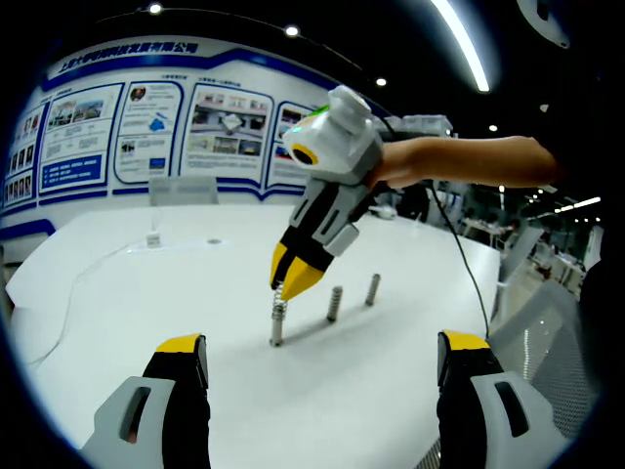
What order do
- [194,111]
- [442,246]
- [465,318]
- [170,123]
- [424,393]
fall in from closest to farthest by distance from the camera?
[424,393]
[465,318]
[442,246]
[170,123]
[194,111]

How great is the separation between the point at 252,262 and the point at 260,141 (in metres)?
2.091

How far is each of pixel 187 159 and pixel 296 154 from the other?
2.123 m

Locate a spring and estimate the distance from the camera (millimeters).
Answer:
(280, 303), 212 millimeters

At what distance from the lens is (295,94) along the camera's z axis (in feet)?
6.912

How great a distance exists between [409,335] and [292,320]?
18.0 centimetres

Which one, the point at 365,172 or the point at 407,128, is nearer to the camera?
the point at 365,172

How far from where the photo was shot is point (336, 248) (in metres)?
0.182

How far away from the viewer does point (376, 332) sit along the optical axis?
0.906ft

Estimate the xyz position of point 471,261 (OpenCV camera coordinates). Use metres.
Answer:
(0.663, 0.096, 0.723)

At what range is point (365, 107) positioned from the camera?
0.141 metres

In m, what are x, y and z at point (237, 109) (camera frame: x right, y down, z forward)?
(-0.877, -1.396, 1.793)

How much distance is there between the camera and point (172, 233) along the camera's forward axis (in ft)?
1.673

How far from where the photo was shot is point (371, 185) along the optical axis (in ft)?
0.613

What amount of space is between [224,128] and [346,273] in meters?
2.102

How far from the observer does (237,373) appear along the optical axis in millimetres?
173

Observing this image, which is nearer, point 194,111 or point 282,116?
point 194,111

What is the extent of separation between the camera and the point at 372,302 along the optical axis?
13.75 inches
